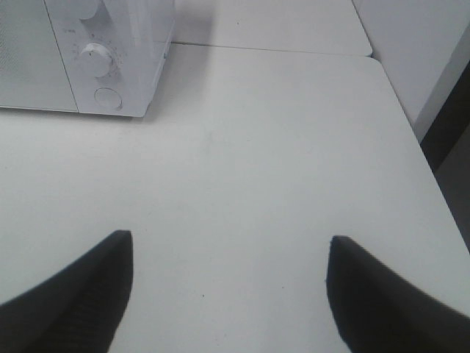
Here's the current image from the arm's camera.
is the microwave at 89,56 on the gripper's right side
No
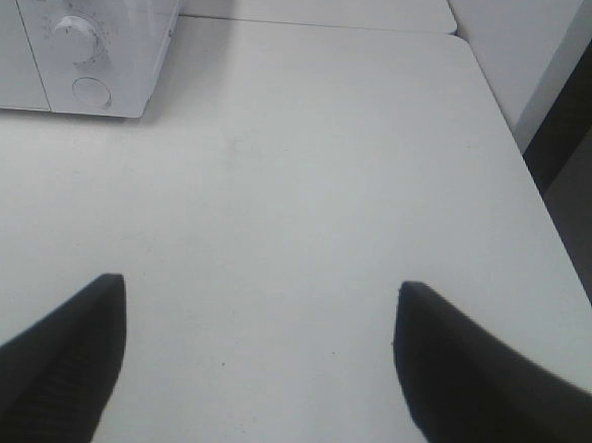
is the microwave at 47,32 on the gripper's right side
No
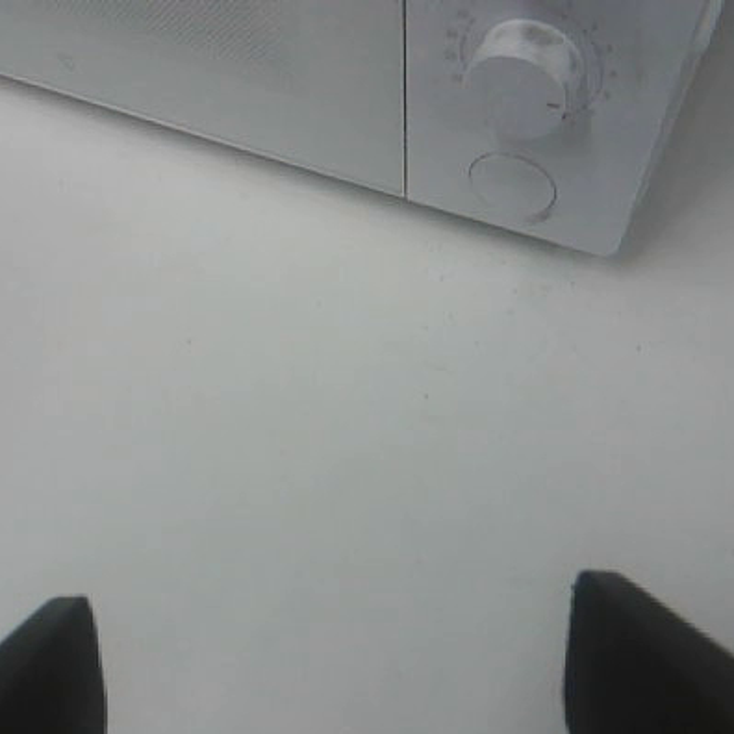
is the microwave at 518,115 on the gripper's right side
Yes
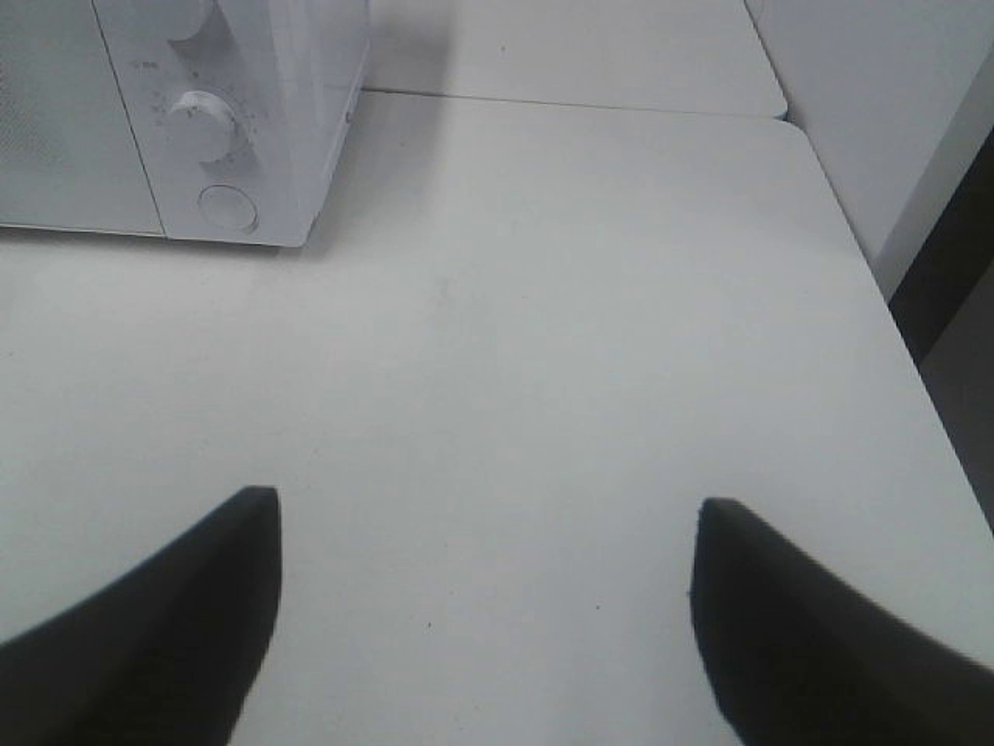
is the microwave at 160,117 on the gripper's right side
No
